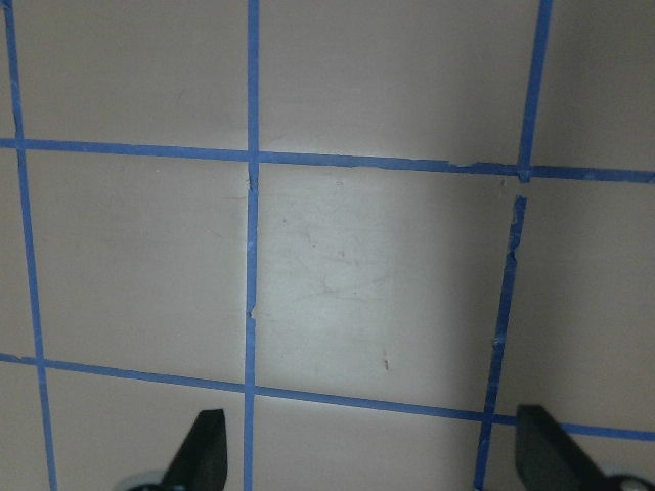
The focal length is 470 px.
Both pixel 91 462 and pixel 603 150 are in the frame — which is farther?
pixel 91 462

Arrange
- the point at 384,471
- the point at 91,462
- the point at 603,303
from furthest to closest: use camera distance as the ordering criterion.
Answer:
the point at 91,462
the point at 384,471
the point at 603,303

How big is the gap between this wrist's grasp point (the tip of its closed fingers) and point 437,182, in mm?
296

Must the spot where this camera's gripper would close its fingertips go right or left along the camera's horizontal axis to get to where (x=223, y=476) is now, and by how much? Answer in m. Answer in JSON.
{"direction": "left", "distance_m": 0.044}

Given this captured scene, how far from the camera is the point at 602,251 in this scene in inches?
16.24

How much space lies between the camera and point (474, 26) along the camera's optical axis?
15.26 inches

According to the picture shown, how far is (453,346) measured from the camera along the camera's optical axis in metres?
0.452

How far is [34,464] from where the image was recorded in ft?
1.842

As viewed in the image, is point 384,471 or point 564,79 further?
point 384,471

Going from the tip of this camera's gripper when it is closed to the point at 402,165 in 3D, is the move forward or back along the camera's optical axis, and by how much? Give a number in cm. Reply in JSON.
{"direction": "forward", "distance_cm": 26.1}

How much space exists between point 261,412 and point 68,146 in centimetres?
33.1

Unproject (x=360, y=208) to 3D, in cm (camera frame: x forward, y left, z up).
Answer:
(43.5, -2.8, 3.6)

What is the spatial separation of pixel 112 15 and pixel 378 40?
0.796 feet

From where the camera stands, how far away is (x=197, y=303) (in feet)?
1.580

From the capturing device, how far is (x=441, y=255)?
1.424 feet

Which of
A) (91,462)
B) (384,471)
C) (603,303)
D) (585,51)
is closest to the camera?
(585,51)

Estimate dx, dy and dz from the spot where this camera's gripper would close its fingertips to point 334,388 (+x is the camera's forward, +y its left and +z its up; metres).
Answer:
(0.320, 0.008, -0.085)

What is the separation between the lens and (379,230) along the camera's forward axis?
0.437 meters

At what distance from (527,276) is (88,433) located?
50.2 centimetres

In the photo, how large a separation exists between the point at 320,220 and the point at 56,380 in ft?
1.161

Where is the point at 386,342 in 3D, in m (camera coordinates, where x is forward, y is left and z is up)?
(0.461, -0.055, -0.092)

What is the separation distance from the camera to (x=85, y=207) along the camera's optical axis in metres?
0.476

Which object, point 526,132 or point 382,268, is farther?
point 382,268

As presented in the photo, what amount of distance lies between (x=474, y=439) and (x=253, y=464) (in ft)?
0.773

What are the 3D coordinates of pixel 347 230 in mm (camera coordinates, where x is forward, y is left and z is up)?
(442, -16, 16)

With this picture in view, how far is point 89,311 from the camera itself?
502 millimetres

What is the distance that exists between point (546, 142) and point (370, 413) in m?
0.304
